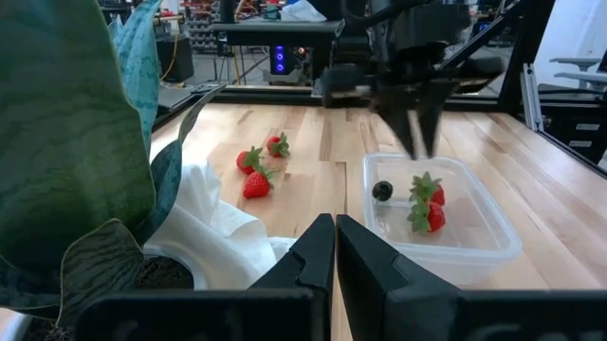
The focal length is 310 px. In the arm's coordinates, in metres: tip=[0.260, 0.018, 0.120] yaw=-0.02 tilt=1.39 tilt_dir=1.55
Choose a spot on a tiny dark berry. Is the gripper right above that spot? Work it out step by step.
Tiny dark berry: at (381, 190)
Where the gripper would land: below the image
Offset right in the image ≈ 0.086 m
Offset up in the image ≈ 0.243 m
Image right, in the arm's axes = (cos(yaw), sin(yaw)) = (cos(-0.02), sin(-0.02)) = (1.000, -0.020)
Image up, in the arm's axes = (-sin(yaw), cos(yaw)) = (0.020, 1.000)
Move = offset right × image right + offset up × image up = 0.086 × (1.000, -0.020) + 0.243 × (0.020, 1.000) = (0.091, 0.241) m
New position = tip + move = (0.260, 0.018) + (0.091, 0.241) = (0.351, 0.259) m
Distance to move = √(0.091² + 0.241²) = 0.258 m
Lined up (within 0.02 m)? 0.258 ≥ 0.02, so no
